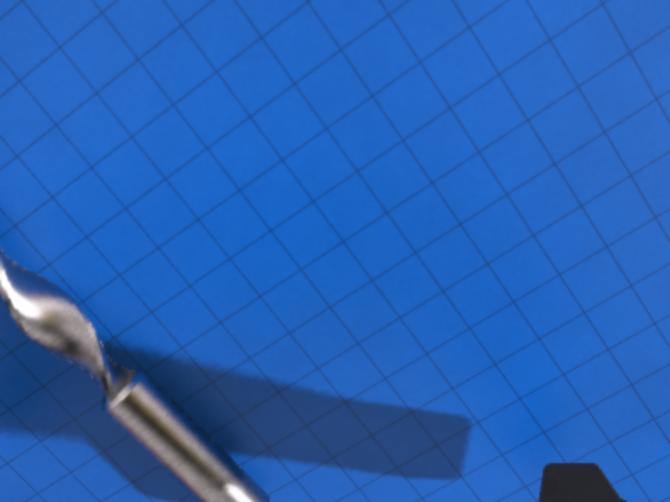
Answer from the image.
In camera coordinates, the spot at [655, 292] has a depth of 133 millimeters.
The spot at [613, 418] and the spot at [635, 416] sit about 4 millimeters from each other.
In camera coordinates, the spot at [613, 418] has a depth of 141 millimeters.
